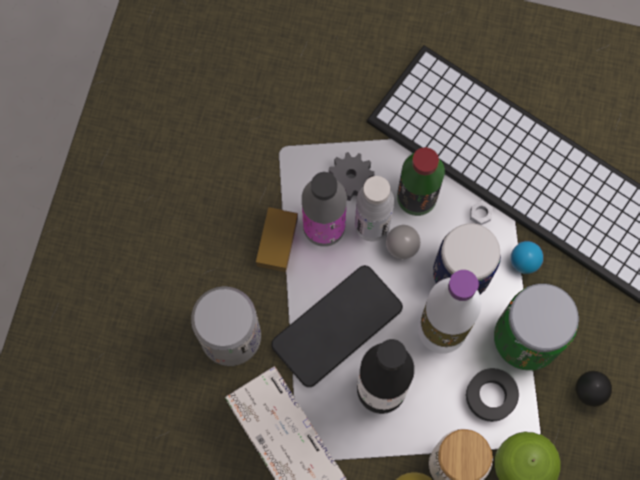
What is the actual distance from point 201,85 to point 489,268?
1.504 feet

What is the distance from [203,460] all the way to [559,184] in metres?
0.557

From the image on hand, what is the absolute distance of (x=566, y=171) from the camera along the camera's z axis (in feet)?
4.838

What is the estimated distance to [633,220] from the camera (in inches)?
57.45

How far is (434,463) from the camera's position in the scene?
1.319 metres

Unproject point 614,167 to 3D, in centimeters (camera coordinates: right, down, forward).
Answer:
(37.3, -9.2, 148.1)

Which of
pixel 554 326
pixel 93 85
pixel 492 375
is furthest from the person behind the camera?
pixel 93 85

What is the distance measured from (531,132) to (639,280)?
0.755 ft

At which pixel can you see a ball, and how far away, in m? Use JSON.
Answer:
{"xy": [403, 241], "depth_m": 1.422}

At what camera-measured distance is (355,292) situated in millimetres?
1439

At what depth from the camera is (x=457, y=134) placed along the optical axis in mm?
1489

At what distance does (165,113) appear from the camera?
4.979 feet

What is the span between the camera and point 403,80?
1514 millimetres

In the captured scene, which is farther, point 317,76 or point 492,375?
point 317,76

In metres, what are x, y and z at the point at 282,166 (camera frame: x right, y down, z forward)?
(-0.048, -0.094, 1.494)

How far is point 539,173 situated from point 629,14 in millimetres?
1183

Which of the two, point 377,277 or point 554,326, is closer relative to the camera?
point 554,326

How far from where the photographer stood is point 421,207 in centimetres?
144.1
